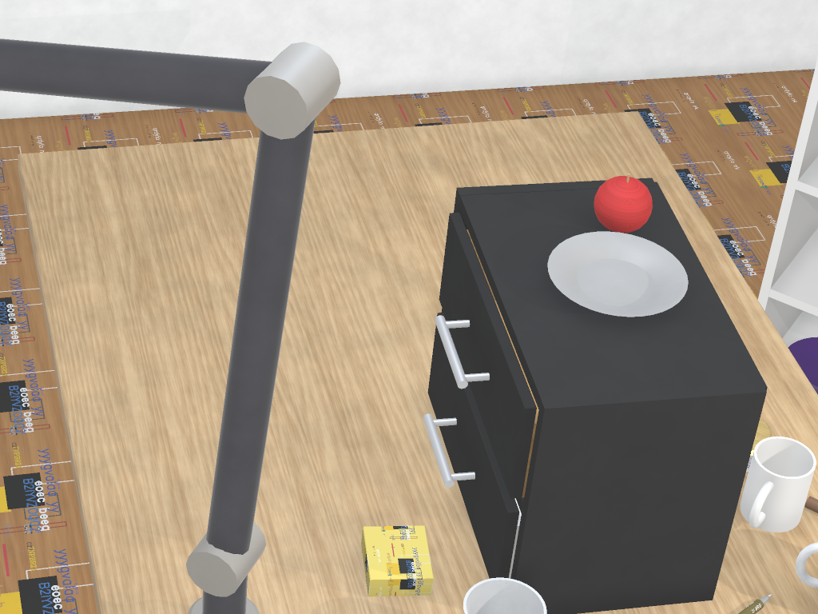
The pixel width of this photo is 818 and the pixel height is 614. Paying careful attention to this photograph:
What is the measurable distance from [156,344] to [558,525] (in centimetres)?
62.0

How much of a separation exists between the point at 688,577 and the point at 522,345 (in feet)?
1.087

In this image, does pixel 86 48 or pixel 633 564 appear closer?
pixel 86 48

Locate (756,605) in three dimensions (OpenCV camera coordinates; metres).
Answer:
(0.370, 0.318, 2.075)

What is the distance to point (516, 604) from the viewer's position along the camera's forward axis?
1.989m

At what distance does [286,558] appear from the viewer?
6.843 ft

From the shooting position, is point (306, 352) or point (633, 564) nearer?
point (633, 564)

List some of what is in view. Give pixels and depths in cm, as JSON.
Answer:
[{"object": "mug", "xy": [777, 484], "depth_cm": 214.1}, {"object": "plate", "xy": [617, 273], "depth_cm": 203.9}]

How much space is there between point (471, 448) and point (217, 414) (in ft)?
1.081

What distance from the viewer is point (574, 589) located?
6.672ft

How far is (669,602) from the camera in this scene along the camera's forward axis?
207.8 centimetres

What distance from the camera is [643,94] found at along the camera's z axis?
4557 millimetres

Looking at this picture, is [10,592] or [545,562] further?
[10,592]

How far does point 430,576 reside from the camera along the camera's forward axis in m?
2.046

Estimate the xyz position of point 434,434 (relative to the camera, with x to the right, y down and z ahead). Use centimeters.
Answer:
(2.8, 14.0, 213.9)

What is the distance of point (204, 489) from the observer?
7.081 feet

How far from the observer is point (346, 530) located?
2127 millimetres

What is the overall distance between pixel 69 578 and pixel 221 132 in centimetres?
137.4
